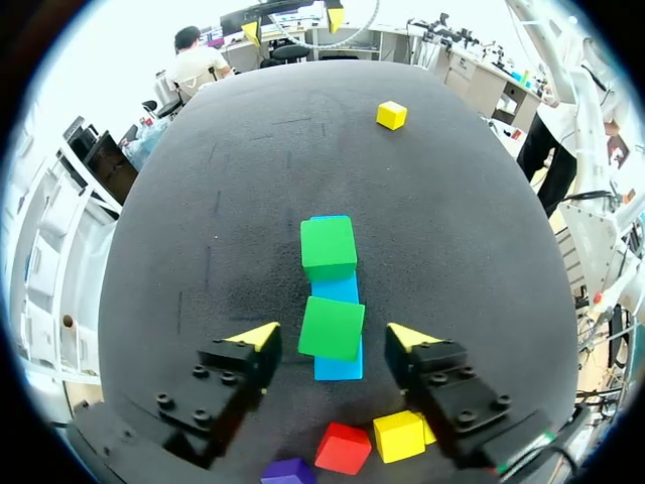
### How wide is the green cube at (333, 325), so I know how far to open the claw? Report lengths in centimeters.
2.9 cm

### What's the distance to the yellow cube at (390, 115) from the camera position? Report lengths in centimeters.
24.3 cm

